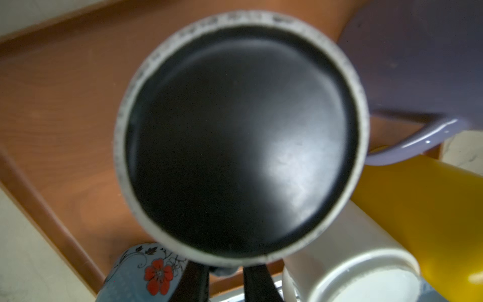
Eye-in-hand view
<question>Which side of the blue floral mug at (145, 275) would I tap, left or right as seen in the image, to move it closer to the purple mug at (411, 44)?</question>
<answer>left</answer>
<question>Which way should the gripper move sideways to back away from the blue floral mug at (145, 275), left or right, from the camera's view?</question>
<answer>right</answer>
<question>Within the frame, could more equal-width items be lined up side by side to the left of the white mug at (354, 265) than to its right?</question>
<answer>yes</answer>
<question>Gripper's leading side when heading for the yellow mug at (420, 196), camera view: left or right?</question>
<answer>right</answer>
